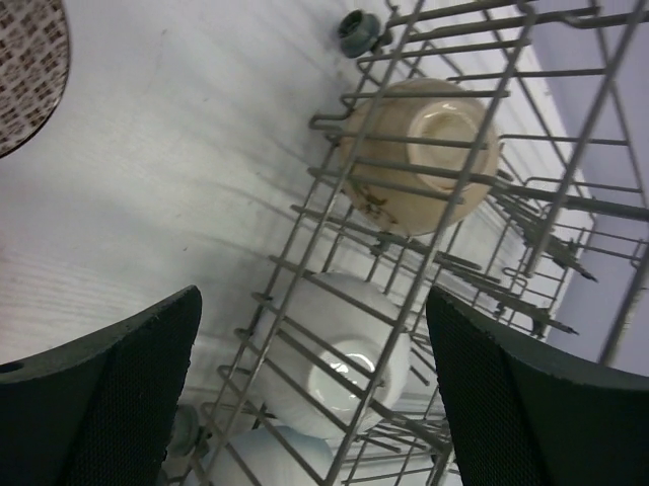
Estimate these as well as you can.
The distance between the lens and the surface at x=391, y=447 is 512 mm.
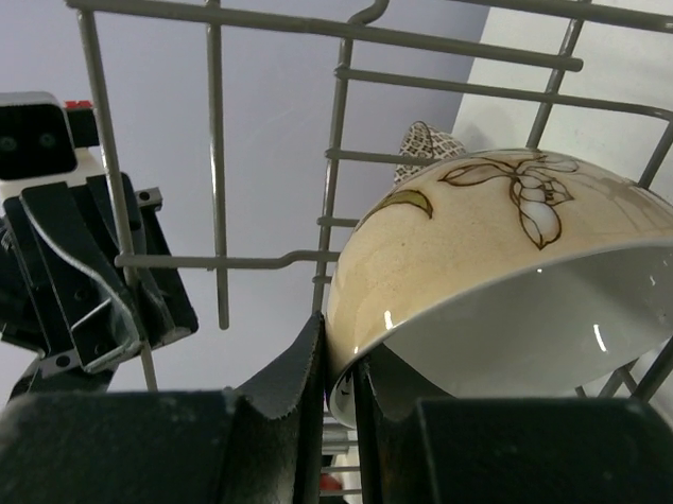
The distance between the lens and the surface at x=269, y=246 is 586 mm.
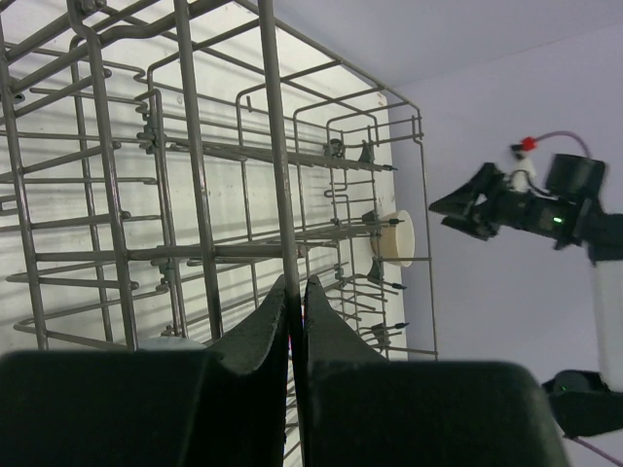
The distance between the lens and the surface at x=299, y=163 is 520 mm.
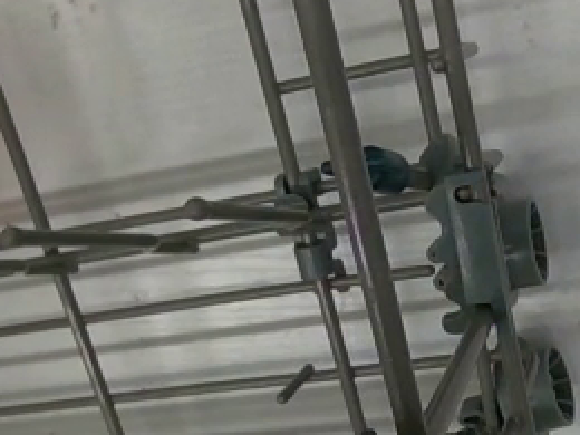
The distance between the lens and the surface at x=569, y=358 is 269 mm.
